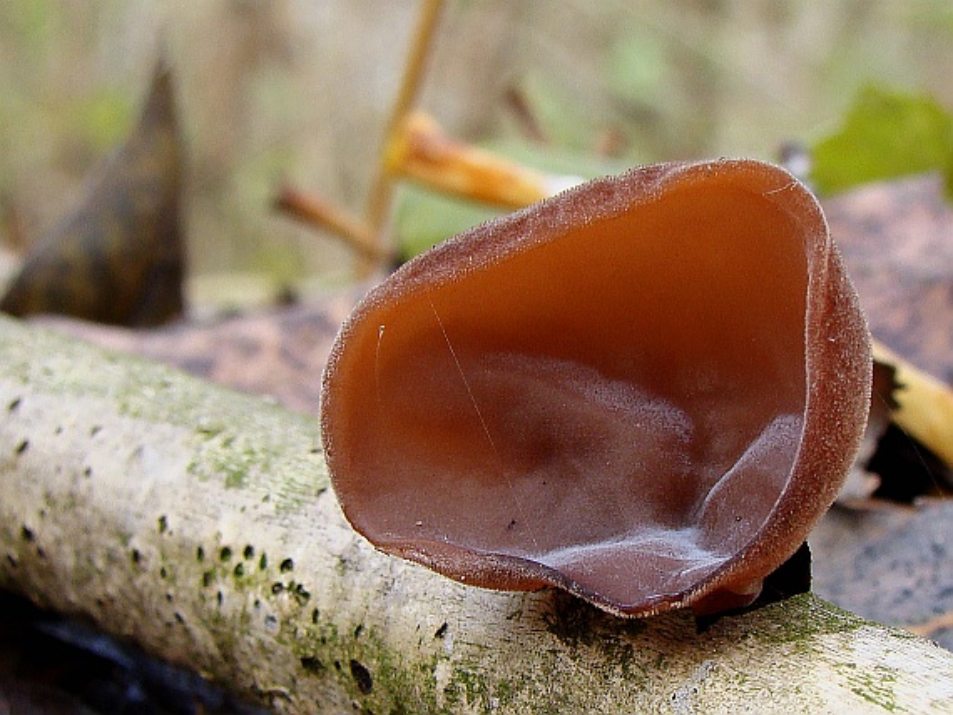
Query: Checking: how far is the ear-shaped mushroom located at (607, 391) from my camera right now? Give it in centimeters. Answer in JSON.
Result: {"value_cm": 12.8}
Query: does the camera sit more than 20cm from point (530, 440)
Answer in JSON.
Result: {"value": false}
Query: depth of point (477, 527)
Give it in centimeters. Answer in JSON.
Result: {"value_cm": 12.3}
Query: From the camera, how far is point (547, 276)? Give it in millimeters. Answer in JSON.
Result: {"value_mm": 122}
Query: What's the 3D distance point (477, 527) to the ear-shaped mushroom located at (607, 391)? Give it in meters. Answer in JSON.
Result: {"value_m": 0.015}
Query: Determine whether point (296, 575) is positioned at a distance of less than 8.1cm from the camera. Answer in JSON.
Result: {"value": false}
